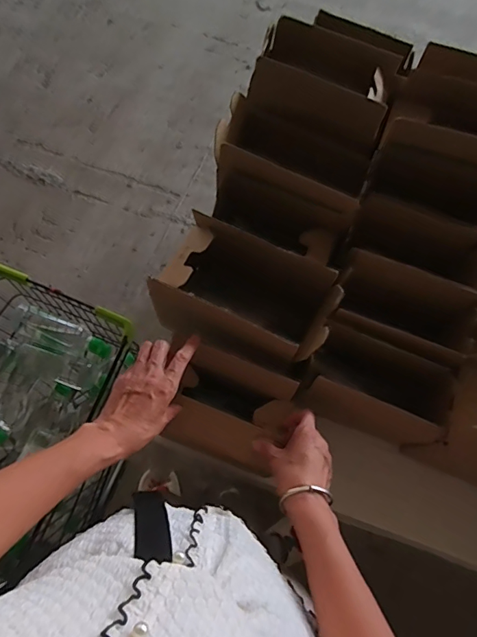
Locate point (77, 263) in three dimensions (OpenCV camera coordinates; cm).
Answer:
(-59.6, -20.4, 166.0)

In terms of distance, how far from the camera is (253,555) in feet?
1.42

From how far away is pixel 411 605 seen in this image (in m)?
1.37

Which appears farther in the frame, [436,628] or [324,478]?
[436,628]

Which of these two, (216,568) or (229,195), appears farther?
(229,195)

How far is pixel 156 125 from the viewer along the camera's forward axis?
1.81 metres

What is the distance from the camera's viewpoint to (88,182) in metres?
1.75

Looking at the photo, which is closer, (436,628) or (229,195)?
(229,195)

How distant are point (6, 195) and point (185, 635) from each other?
1.85 m

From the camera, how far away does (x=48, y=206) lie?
1.72m

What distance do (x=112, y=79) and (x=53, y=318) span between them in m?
1.37

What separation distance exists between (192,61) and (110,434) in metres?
1.85

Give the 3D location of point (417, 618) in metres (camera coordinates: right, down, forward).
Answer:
(0.544, 0.908, 1.365)

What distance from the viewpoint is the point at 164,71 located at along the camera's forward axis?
188.4 cm

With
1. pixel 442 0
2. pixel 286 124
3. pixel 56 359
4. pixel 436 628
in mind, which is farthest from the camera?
pixel 442 0

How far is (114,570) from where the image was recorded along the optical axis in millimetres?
324

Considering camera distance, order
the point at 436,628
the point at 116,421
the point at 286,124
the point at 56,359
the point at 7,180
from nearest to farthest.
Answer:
the point at 116,421 < the point at 286,124 < the point at 56,359 < the point at 436,628 < the point at 7,180

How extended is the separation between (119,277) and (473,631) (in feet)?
5.18

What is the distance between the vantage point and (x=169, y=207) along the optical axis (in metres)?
1.71

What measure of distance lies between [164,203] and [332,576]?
1.50m

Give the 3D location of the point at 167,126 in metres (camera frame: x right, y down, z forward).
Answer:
(-0.286, -0.772, 1.811)

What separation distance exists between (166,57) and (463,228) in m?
1.68

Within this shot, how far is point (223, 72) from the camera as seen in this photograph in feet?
6.21
